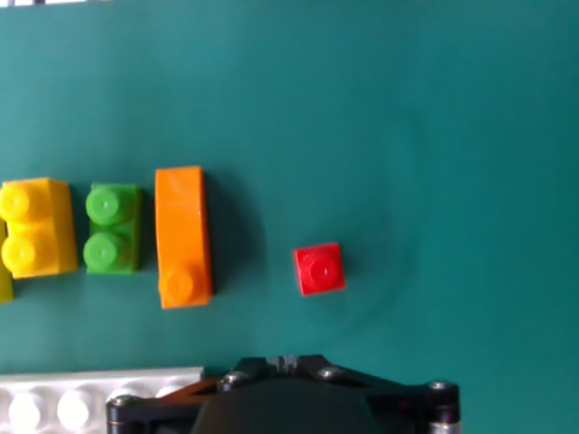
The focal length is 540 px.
Input: camera to the spot at <83, 198> distance pls
No need to be exact.
Output: 16 in
Input: How far is the spot at <83, 198> away from the spot at <71, 379>? No need to be exact.
Output: 5 in
Input: How far off is the spot at <555, 41> from whoever took this picture? No need to be exact.
Output: 17 in
Input: Report the depth value at the spot at <519, 245>. No need to be exact.
Output: 17 in
